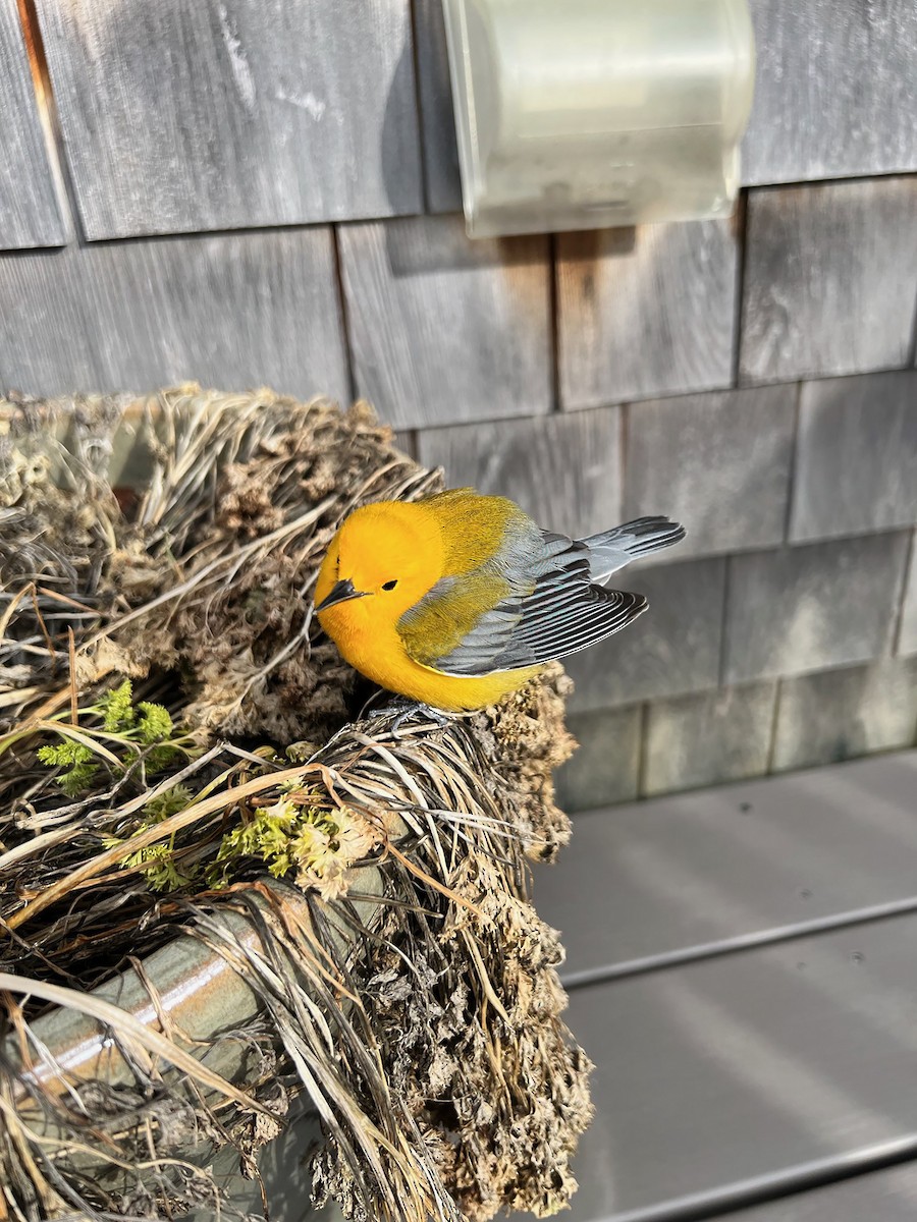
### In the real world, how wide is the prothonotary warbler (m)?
0.067 meters

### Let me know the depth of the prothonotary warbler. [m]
0.290 meters

